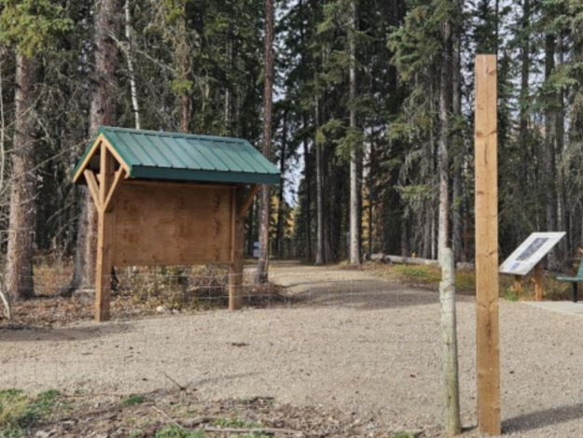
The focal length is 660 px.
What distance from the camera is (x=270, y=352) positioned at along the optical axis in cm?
765

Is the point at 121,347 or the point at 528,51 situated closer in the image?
the point at 121,347

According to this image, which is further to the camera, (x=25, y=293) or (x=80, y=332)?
(x=25, y=293)

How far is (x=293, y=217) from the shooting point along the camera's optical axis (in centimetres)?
5857

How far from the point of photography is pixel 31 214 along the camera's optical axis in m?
13.4

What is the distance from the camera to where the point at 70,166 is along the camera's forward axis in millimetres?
18269

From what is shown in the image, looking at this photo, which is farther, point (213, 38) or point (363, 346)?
point (213, 38)

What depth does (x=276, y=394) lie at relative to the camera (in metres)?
5.72

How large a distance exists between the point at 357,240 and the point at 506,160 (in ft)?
22.8

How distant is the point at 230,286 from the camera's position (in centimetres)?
1153

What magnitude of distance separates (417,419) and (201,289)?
8203 millimetres

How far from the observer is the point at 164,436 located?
4.59 meters

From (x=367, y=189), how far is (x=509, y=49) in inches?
575

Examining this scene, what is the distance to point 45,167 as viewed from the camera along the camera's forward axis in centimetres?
2258

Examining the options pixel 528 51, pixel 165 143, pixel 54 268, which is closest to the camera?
pixel 165 143

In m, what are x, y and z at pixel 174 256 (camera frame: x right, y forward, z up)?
(-1.88, 11.23, -0.61)

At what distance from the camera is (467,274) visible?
62.6 feet

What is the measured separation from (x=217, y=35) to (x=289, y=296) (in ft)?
53.6

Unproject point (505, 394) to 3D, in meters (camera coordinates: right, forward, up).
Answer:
(1.86, 5.59, -1.54)

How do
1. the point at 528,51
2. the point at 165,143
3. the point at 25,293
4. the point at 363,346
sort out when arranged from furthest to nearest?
the point at 528,51, the point at 25,293, the point at 165,143, the point at 363,346

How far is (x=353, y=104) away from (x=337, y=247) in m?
13.3

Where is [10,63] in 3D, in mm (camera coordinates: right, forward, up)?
(-5635, 14332, 3149)

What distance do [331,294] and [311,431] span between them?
9.81m
